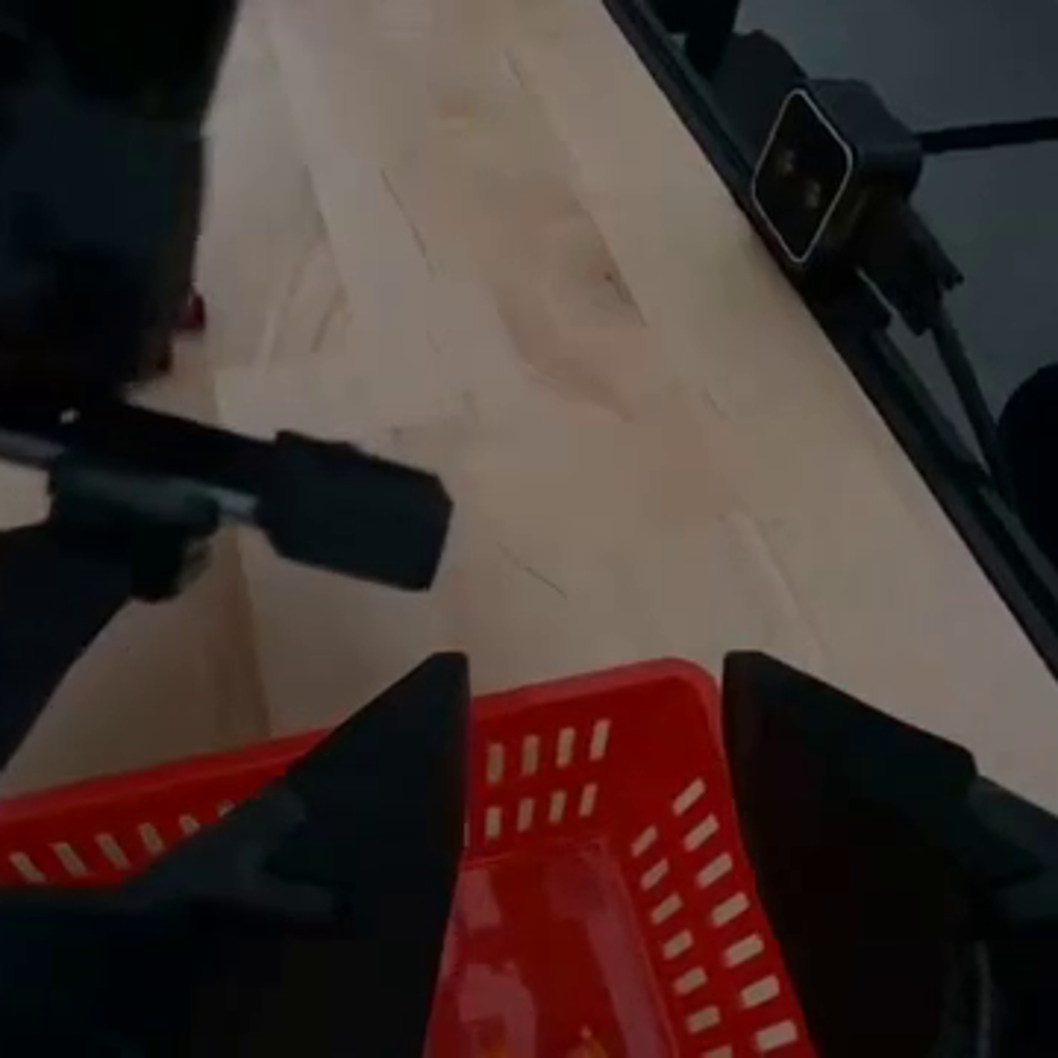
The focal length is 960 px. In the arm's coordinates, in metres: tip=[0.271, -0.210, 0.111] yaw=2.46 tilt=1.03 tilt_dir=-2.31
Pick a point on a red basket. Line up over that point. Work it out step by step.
Red basket: at (609, 950)
Spot straight below the gripper: (529, 970)
Error right in the picture ≈ 0.017 m
Error up in the picture ≈ 0.004 m
Picture right, in the arm's axes = (cos(yaw), sin(yaw)) = (cos(2.46), sin(2.46)) = (-0.777, 0.630)
Picture up, in the arm's axes = (-sin(yaw), cos(yaw)) = (-0.630, -0.777)
Move = error right * picture right + error up * picture up = 0.017 * (-0.777, 0.630) + 0.004 * (-0.630, -0.777) = (-0.016, 0.008) m
Target = tip + move = (0.271, -0.210) + (-0.016, 0.008) = (0.255, -0.202) m
Length of the move = sqrt((-0.016)^2 + 0.008^2) = 0.018 m
Lined up before the move (within 0.02 m)? 0.018 < 0.02, so yes
